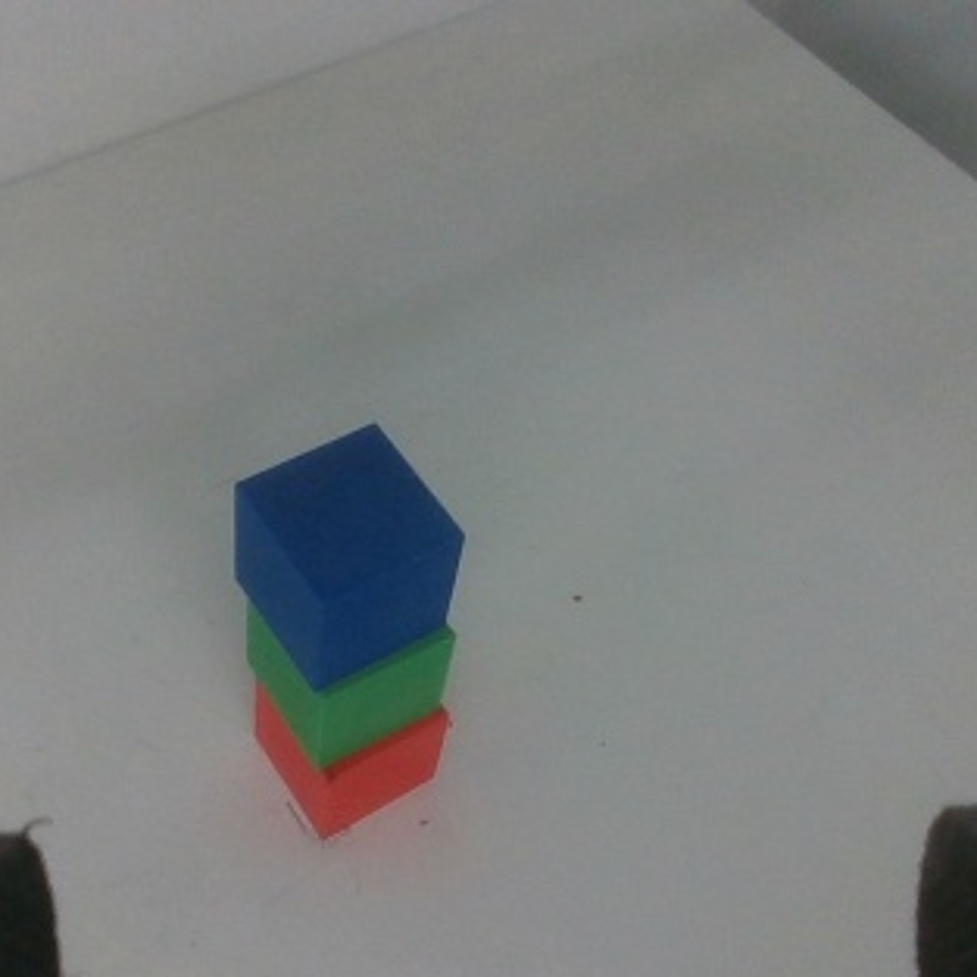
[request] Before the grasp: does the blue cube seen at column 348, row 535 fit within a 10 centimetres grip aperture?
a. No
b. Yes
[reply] b. Yes
